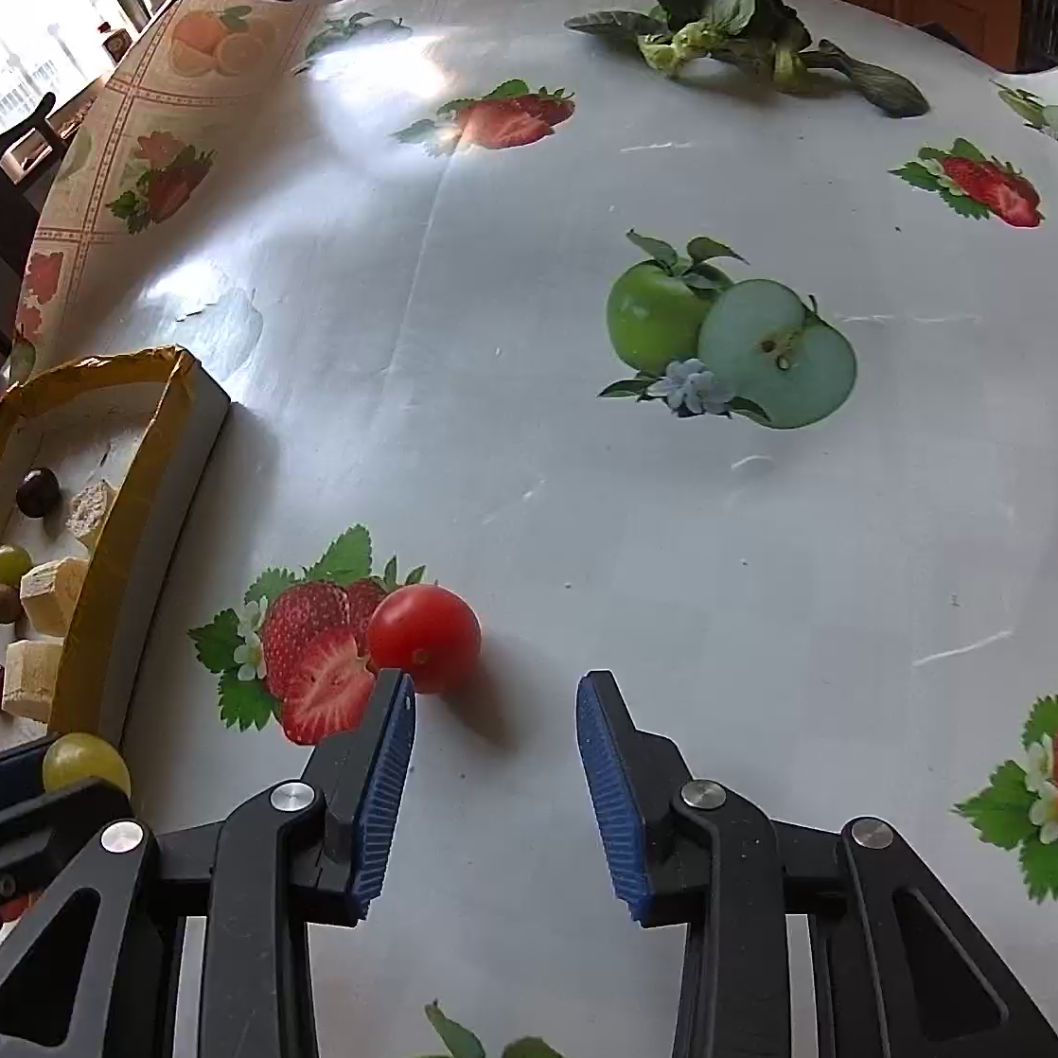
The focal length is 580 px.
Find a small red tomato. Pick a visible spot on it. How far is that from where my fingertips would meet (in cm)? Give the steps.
Where the fingertips would meet: at (494, 697), depth ≈ 12.9 cm
Small red tomato: at (424, 629), depth ≈ 14.4 cm
Forward = object depth − fingertip depth = 14.4 − 12.9 = 1.5 cm
Right of the fingertips ≈ -1.7 cm
Down from the fingertips ≈ -1.3 cm
Distance = √(forward² + right² + down²) = √(1.5² + (-1.7)² + (-1.3)²) = 2.6 cm
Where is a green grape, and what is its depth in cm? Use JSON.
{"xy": [72, 758], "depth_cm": 10.6}
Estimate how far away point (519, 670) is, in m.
0.160
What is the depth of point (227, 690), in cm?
18.3
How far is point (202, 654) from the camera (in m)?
0.192
